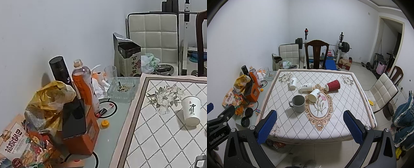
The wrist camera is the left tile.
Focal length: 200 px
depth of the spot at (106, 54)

That's 122.3 cm.

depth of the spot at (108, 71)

That's 91.5 cm.

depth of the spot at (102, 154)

That's 61.1 cm.

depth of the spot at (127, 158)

That's 57.0 cm.

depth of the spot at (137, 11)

That's 188.8 cm.

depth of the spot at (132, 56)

That's 128.2 cm.

